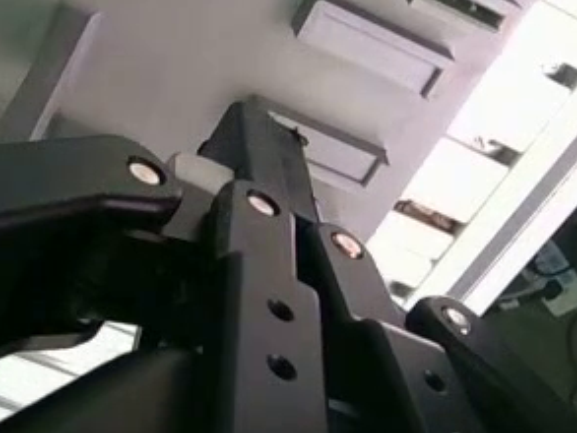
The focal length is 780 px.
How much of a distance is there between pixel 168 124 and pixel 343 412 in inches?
8.75

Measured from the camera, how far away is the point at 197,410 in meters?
0.08

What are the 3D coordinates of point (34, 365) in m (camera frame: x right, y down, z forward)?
(-0.130, 0.076, 0.390)

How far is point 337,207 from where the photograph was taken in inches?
13.12

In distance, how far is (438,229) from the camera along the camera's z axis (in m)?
0.35

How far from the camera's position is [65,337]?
0.364 ft

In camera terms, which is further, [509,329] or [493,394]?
[509,329]

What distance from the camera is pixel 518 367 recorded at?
123 millimetres

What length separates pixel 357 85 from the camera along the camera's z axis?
0.990ft

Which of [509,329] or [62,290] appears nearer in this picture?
[62,290]

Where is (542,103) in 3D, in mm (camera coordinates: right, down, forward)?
(100, -45, 320)

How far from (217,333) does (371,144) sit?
23.2 cm

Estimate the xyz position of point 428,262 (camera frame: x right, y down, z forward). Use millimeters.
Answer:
(62, 21, 363)

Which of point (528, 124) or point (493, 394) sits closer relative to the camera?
point (493, 394)

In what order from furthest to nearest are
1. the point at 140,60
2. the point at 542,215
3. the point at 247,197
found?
1. the point at 542,215
2. the point at 140,60
3. the point at 247,197

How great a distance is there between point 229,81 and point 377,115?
2.33 inches

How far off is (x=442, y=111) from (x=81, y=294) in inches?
8.82

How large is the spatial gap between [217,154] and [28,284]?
6.2 cm

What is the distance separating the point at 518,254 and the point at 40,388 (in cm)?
24.6

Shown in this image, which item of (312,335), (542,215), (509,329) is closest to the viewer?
(312,335)

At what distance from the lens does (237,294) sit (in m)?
0.10

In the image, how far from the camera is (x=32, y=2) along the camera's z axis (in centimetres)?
27.7

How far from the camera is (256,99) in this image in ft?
0.99
